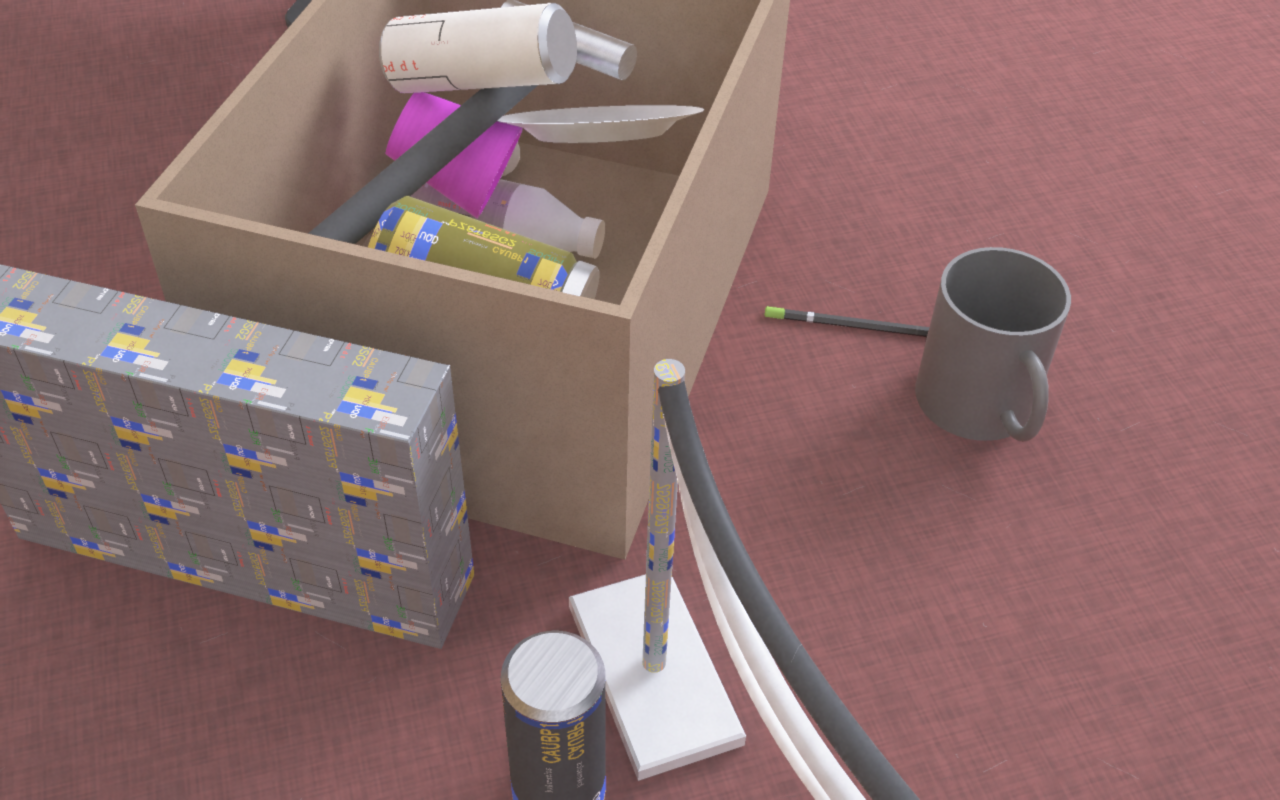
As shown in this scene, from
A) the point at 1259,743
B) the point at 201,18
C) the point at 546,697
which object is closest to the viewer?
the point at 546,697

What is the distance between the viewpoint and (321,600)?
859 mm

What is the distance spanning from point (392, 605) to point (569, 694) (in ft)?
0.620

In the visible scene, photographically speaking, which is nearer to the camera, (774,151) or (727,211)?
(727,211)

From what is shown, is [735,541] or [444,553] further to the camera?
[444,553]

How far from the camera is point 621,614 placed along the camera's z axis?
86.4 cm

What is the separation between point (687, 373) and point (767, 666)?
0.387 m

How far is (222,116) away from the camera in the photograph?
861 mm

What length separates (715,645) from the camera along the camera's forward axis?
0.868 metres

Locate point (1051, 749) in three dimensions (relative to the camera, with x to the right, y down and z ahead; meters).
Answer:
(0.244, 0.207, 0.824)

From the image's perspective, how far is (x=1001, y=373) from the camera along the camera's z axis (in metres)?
0.935

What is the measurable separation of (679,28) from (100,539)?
56.2 cm

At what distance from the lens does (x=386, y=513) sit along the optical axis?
769 mm

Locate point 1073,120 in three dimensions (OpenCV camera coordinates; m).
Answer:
(0.388, -0.250, 1.245)

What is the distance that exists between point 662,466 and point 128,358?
29.9cm

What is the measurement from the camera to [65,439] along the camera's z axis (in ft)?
2.646

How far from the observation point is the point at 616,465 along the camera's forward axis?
84.2cm
